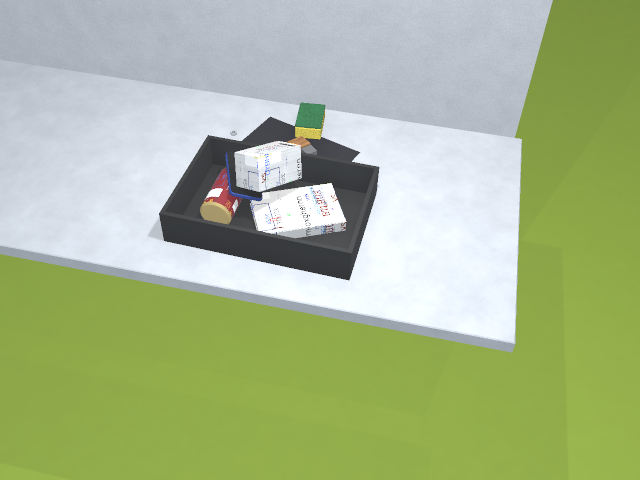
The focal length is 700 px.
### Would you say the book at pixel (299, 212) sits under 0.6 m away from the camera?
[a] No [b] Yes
a

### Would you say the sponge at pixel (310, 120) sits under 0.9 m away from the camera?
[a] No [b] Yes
a

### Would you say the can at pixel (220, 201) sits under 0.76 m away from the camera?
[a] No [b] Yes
a

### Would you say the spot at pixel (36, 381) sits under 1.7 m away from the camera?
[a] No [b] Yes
a

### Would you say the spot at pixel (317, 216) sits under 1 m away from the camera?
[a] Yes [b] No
b

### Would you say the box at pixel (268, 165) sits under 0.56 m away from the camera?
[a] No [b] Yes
a

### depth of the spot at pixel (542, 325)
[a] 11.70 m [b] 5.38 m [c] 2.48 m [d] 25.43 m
c

